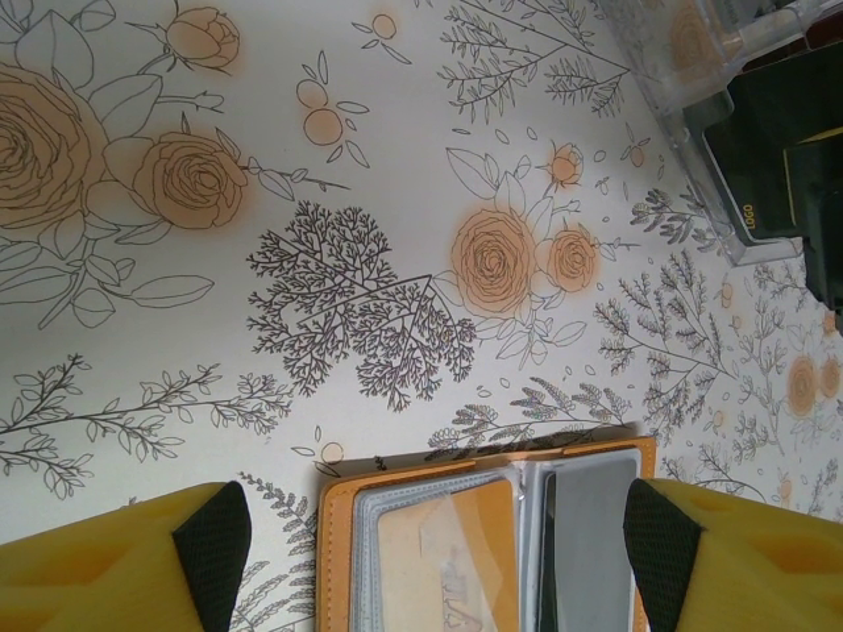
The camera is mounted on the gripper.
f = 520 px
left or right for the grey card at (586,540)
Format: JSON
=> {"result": "right"}
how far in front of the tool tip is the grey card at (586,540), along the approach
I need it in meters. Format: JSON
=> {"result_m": 0.079}
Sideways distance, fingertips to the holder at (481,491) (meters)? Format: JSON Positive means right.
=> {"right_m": 0.017}
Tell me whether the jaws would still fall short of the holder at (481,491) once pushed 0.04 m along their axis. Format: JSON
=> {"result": true}
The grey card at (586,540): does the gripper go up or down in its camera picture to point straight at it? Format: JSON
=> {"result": "down"}
